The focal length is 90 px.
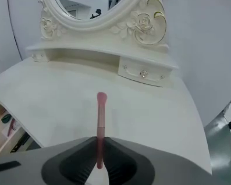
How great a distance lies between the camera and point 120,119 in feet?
0.609

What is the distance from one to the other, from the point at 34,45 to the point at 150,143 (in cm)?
69.0

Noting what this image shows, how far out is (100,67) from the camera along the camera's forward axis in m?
0.359

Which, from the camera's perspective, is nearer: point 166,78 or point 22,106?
point 22,106

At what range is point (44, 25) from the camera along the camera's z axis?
331 mm

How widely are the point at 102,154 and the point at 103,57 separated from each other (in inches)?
14.94

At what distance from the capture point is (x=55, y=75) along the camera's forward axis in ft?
0.935

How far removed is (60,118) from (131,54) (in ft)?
0.848

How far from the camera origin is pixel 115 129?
0.165m

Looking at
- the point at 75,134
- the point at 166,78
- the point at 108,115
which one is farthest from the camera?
the point at 166,78

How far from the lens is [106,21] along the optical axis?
0.299 meters

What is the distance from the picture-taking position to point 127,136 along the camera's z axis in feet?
0.515

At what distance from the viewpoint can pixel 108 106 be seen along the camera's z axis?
20.6 cm

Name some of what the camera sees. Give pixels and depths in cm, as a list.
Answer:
- pink brush (100, 115): 12.9 cm

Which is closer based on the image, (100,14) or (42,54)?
(100,14)

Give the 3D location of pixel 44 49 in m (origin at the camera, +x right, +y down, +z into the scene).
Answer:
(-0.350, -0.222, 0.327)

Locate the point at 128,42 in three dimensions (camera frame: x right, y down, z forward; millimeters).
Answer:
(59, -203, 337)

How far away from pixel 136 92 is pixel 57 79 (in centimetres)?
26.8
